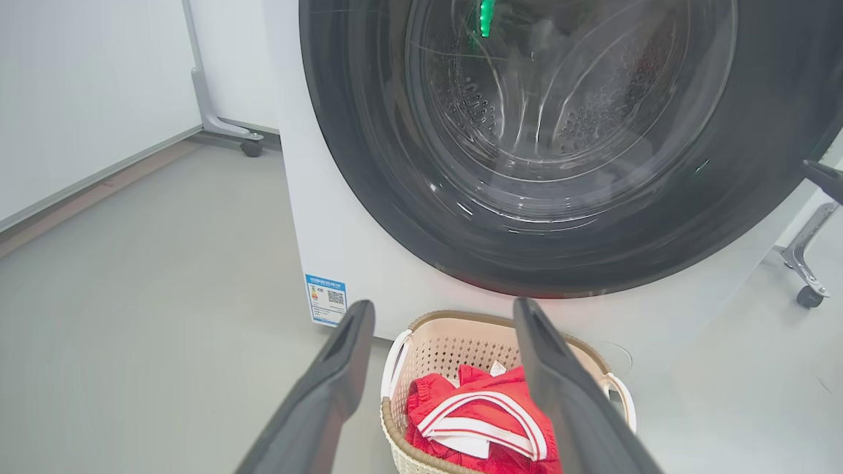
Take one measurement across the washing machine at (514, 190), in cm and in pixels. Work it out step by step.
True size ≈ 57.8 cm
Opposite edges: (288, 190), (812, 190)
Size in the image = 812 − 288 = 524 px
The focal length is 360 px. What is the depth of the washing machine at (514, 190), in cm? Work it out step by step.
Distance from the camera = focal length × true size / size in the image = 360 × 57.8 / 524 = 39.7 cm
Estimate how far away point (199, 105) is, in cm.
100.5
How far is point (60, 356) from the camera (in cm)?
42.6
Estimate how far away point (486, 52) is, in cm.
38.0
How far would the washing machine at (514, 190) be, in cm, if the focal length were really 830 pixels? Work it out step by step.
Distance from the camera = focal length × true size / size in the image = 830 × 57.8 / 524 = 91.6 cm
